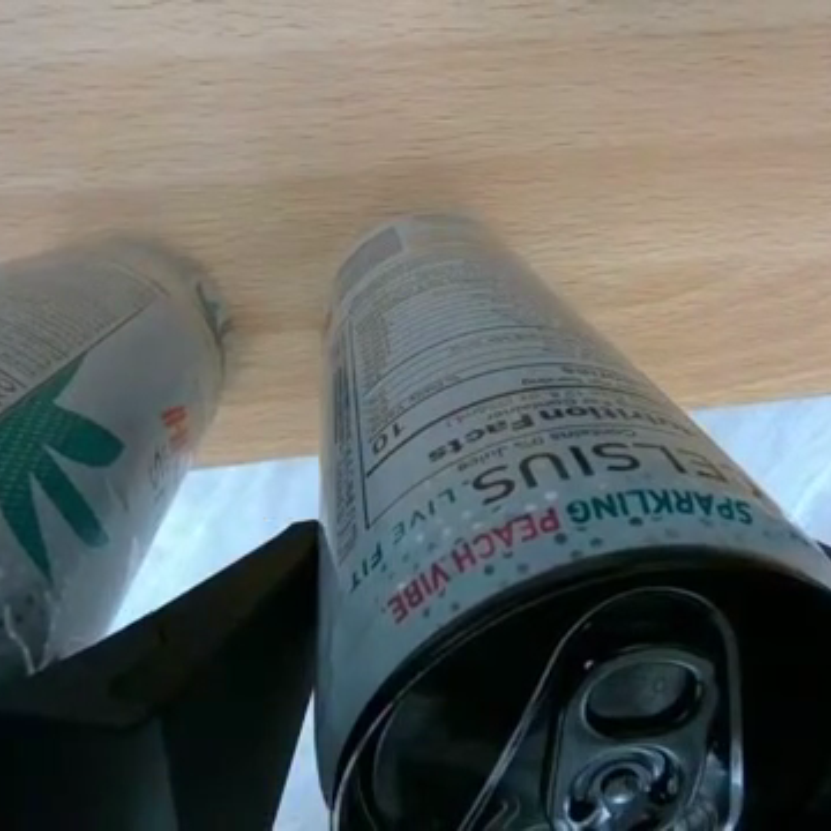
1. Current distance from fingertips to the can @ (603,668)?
Distance is 1.5 inches.
